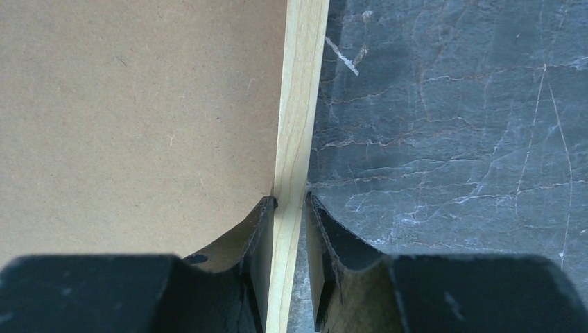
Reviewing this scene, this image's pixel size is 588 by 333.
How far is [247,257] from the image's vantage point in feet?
0.242

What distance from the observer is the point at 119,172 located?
0.528 feet

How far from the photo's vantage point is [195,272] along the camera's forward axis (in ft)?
0.132

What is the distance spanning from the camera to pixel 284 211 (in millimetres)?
151

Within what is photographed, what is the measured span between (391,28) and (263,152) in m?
0.078

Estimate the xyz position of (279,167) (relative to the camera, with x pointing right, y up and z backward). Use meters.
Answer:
(-0.006, 0.000, -0.141)

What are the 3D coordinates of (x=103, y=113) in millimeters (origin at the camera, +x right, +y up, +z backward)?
(-92, 27, -146)

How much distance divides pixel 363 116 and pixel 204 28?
7.9cm

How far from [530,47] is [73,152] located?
0.720 feet

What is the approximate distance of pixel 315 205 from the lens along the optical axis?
0.124 meters

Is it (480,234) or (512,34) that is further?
(480,234)

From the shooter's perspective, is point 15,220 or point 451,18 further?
point 15,220

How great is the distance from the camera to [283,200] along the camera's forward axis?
0.488 feet

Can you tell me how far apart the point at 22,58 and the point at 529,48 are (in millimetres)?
220

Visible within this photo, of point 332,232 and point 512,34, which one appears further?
point 512,34

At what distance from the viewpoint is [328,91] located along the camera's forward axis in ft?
0.446

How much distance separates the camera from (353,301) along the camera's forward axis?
0.050 metres

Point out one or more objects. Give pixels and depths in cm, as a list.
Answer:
- rail [299, 90]: 12.4 cm
- board [139, 104]: 14.2 cm
